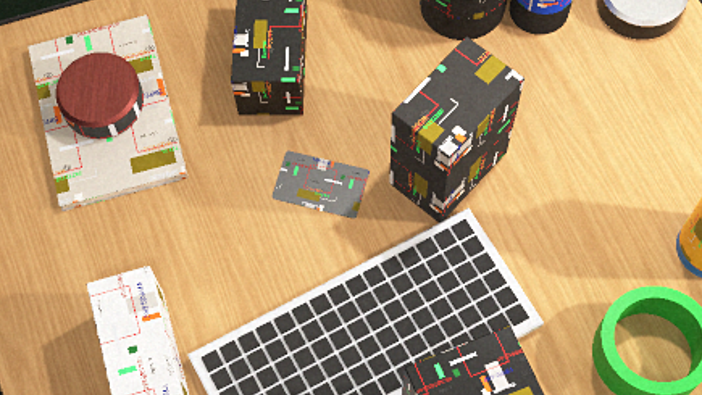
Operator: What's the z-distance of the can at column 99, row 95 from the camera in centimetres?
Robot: Measured from the camera, the can at column 99, row 95 is 117.2 centimetres away.
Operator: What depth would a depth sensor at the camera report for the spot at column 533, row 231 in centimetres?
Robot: The spot at column 533, row 231 appears at a camera distance of 116.2 centimetres.
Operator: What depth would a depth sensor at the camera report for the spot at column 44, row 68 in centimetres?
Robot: The depth of the spot at column 44, row 68 is 122.6 centimetres.
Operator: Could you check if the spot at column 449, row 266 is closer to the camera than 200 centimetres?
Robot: Yes
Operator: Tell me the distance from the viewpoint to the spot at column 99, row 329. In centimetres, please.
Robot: The scene depth at the spot at column 99, row 329 is 104.7 centimetres.
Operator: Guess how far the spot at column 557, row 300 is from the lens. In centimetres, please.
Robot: The distance from the camera to the spot at column 557, row 300 is 113.5 centimetres.
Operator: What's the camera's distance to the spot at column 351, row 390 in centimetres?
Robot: In camera coordinates, the spot at column 351, row 390 has a depth of 109.0 centimetres.
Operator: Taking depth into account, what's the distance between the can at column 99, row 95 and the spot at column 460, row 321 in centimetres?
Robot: Taking depth into account, the can at column 99, row 95 and the spot at column 460, row 321 are 41.4 centimetres apart.
